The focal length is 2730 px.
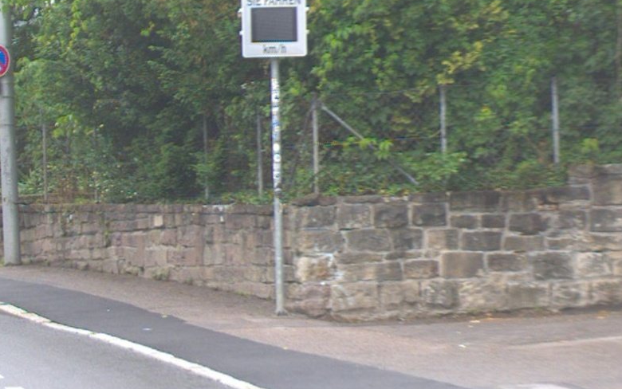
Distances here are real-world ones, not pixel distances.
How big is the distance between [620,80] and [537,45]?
112 centimetres

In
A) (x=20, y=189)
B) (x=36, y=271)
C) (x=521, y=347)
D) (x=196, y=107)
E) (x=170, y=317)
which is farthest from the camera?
(x=20, y=189)

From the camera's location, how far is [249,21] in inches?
1125

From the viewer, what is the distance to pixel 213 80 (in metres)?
29.3

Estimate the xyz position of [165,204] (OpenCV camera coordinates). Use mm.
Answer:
(-1700, 118, 31960)

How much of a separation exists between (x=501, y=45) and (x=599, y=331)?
193 inches

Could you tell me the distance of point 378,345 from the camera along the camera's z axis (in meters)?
22.5

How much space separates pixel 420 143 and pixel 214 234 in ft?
12.1

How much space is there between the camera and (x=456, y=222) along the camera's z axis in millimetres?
26620

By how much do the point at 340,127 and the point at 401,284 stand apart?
1.73 metres

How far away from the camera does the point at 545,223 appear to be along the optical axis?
26.5 metres

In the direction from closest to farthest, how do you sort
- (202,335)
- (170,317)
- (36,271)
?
1. (202,335)
2. (170,317)
3. (36,271)

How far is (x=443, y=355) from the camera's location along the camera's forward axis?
69.7 ft

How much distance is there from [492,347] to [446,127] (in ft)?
19.1

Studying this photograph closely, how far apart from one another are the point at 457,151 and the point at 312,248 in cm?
174

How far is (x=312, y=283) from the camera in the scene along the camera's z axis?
2703 cm

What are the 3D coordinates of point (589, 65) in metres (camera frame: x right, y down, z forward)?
(2.80, -1.29, 27.54)

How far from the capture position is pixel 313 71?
88.6 feet

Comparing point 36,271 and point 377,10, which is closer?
point 377,10

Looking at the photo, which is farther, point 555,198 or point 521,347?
point 555,198

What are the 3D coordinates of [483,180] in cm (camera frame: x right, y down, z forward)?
(169, -14, 2678)

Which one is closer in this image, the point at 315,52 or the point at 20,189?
the point at 315,52

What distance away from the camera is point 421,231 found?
87.4 feet
